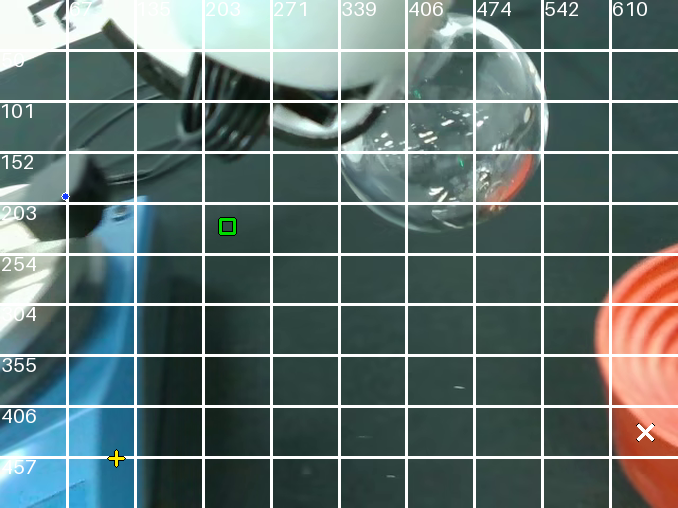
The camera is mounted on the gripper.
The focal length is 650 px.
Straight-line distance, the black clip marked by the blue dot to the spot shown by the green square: 177 mm.
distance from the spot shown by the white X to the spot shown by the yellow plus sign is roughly 191 mm
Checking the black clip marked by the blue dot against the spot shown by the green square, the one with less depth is the black clip marked by the blue dot.
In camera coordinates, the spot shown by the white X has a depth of 200 mm.
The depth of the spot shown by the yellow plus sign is 256 mm.
